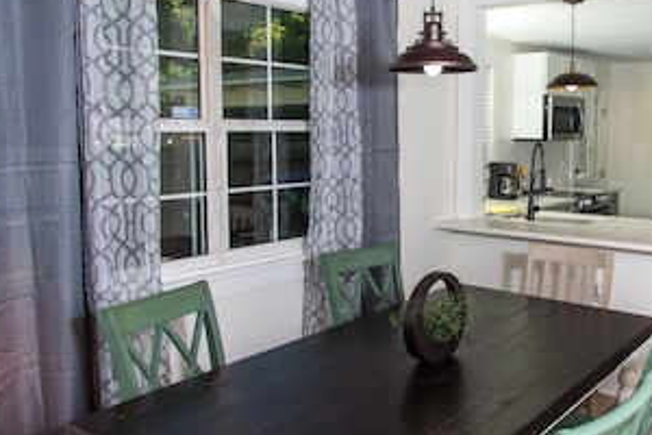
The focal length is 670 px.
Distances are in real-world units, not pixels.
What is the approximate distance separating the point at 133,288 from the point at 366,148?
51.2 inches

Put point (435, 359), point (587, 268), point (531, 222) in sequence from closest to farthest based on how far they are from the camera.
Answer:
point (435, 359), point (587, 268), point (531, 222)

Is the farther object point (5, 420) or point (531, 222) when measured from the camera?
point (531, 222)

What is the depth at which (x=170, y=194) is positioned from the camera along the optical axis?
2790 millimetres

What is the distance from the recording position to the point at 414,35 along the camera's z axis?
11.9ft

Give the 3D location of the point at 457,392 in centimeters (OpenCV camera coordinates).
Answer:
(37, 48, 183)

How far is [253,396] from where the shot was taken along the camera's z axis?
1.88 m

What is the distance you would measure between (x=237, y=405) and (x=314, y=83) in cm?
160

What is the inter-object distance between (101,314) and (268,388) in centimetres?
53

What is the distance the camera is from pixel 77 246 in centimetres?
232

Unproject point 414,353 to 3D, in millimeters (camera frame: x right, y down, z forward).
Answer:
(276, 410, 2018)

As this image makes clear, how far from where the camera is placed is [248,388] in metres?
1.94

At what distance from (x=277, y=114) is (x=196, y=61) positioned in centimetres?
44

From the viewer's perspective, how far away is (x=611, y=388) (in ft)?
11.3

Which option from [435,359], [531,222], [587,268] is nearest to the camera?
[435,359]

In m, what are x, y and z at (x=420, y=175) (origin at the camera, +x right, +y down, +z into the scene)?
(0.55, -0.24, 3.77)

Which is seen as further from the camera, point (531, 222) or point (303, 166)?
point (531, 222)

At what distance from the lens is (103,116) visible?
2330mm

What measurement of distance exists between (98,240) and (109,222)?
7 cm

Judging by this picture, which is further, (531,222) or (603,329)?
(531,222)

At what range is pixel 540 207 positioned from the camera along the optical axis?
5450 mm

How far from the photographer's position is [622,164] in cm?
734

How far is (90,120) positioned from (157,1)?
0.64 metres
